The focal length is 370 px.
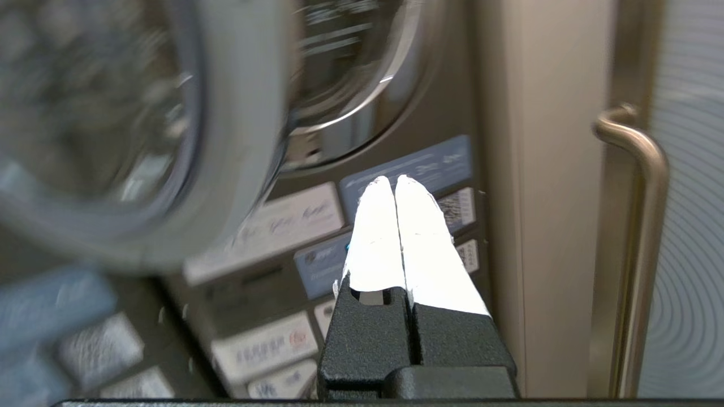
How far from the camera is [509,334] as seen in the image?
3.319ft

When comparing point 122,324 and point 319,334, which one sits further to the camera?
point 319,334

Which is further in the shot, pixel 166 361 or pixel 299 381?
pixel 299 381

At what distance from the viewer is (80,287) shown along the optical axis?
56.2cm

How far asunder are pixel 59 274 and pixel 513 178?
0.837 m

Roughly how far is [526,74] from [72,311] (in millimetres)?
871

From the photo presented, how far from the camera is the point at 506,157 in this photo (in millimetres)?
778

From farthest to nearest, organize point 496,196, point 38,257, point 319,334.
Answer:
point 496,196 → point 319,334 → point 38,257

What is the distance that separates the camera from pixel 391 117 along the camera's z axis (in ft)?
2.063

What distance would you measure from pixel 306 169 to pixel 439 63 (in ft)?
0.978

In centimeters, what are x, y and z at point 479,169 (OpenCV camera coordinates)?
(24.1, -7.4, 76.4)

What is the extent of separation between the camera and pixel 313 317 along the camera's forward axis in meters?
0.713

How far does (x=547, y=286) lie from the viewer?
943 mm

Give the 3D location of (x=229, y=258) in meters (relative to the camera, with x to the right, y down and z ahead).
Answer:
(-0.223, 0.089, 0.614)

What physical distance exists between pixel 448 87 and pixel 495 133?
16.2 cm

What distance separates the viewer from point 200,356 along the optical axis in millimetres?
731

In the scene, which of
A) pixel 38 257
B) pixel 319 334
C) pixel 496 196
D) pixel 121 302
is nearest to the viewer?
pixel 38 257

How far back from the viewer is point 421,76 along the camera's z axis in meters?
0.632

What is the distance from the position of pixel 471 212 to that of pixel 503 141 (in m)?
0.160

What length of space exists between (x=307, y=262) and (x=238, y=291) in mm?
129

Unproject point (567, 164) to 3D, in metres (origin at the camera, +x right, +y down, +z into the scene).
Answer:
(0.444, -0.087, 0.795)

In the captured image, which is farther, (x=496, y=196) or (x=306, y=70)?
(x=496, y=196)

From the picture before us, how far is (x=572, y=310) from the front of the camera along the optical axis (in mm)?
994
